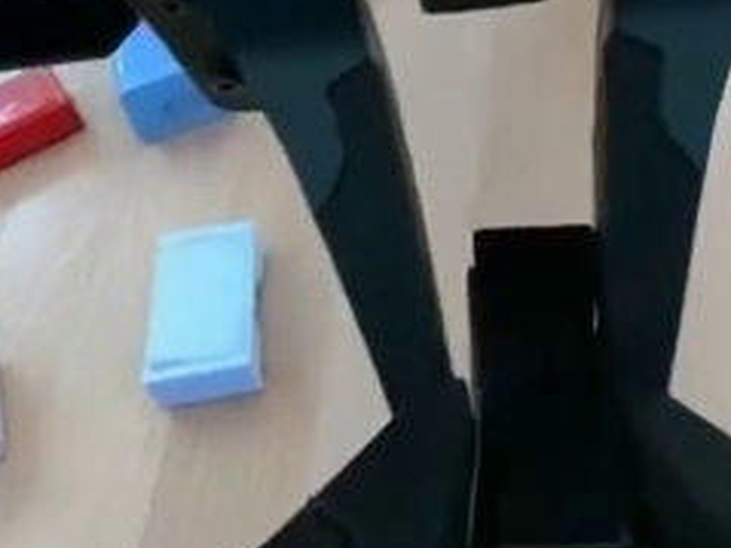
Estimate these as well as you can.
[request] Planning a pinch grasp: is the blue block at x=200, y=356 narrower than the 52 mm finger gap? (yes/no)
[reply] yes
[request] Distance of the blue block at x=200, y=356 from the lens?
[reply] 310 mm
